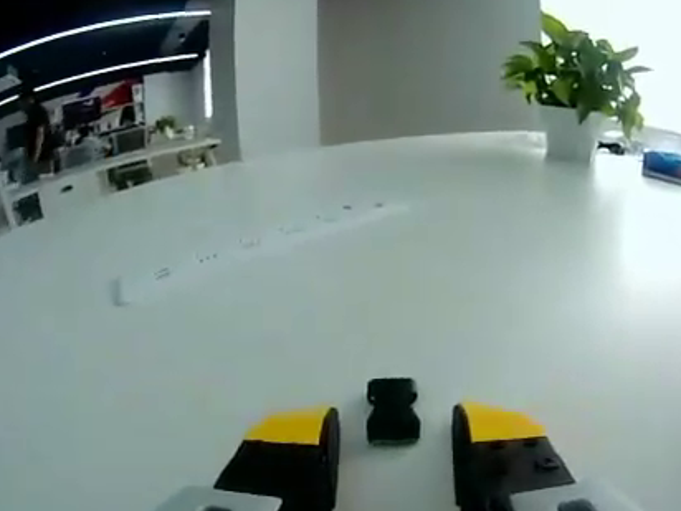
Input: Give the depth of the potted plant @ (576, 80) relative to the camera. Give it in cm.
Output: 58.6 cm
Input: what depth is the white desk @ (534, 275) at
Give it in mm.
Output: 225 mm
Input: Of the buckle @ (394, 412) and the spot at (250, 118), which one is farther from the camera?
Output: The spot at (250, 118)
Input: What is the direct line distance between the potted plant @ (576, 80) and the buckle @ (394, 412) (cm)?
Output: 82.2 cm
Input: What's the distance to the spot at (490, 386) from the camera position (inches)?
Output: 5.5 in
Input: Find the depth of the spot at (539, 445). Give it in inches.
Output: 2.9 in
